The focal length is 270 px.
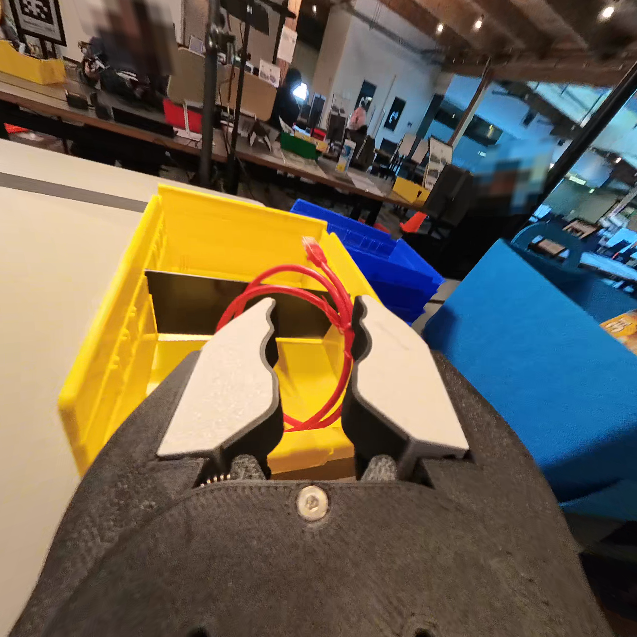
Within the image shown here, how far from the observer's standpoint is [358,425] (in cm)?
7.2

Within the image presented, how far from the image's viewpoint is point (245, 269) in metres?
0.391

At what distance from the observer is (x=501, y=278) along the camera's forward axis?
0.484 meters

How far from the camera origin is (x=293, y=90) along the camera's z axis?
3.074 m

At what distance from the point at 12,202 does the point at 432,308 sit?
2.912 ft

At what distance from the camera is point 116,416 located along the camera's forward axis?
0.529 ft

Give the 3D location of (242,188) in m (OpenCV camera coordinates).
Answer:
(-0.763, -1.305, 2.691)

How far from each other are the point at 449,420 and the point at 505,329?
18.38 inches

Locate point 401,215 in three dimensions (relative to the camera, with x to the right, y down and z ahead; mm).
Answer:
(1537, -1904, 4923)

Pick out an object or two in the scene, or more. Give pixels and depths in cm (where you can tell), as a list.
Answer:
- beige table (51, 275): 28.5 cm
- blue bin (379, 255)
- yellow bin (113, 344): 16.0 cm
- blue felt container (534, 379): 37.9 cm
- black divider (193, 303): 25.3 cm
- coiled red ethernet cord (332, 286)

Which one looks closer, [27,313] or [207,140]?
[27,313]

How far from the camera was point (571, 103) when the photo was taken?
16.266ft

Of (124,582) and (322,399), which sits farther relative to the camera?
(322,399)

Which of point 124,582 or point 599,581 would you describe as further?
point 599,581

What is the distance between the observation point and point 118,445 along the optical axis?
0.064 metres

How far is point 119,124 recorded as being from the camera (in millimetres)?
1285

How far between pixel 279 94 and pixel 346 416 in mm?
3680

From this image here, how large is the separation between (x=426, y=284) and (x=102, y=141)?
70.19 inches
